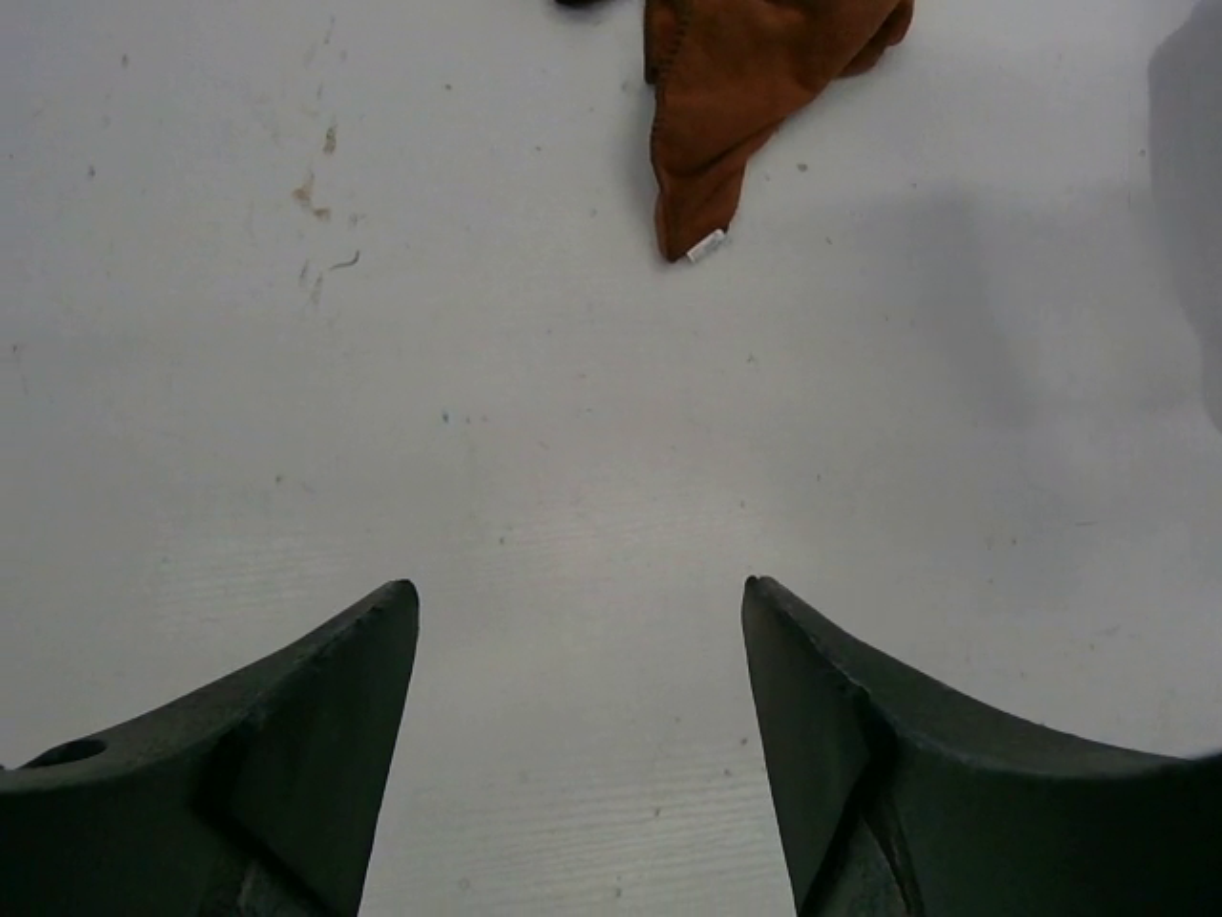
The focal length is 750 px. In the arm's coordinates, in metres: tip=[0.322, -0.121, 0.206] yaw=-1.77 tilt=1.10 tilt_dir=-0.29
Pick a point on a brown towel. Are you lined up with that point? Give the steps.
Brown towel: pixel (732, 65)
Spot straight below the gripper: (522, 624)
Gap right in the image ≈ 0.098 m
Gap up in the image ≈ 0.289 m
Image right, in the arm's axes = (cos(yaw), sin(yaw)) = (cos(-1.77), sin(-1.77)) = (-0.198, -0.980)
Image up, in the arm's axes = (-sin(yaw), cos(yaw)) = (0.980, -0.198)
Move = gap right × image right + gap up × image up = 0.098 × (-0.198, -0.980) + 0.289 × (0.980, -0.198) = (0.264, -0.153) m
Target = tip + move = (0.322, -0.121) + (0.264, -0.153) = (0.586, -0.274) m
Length of the move = √(0.264² + (-0.153)²) = 0.305 m
Lined up (within 0.02 m)? 0.305 ≥ 0.02, so no
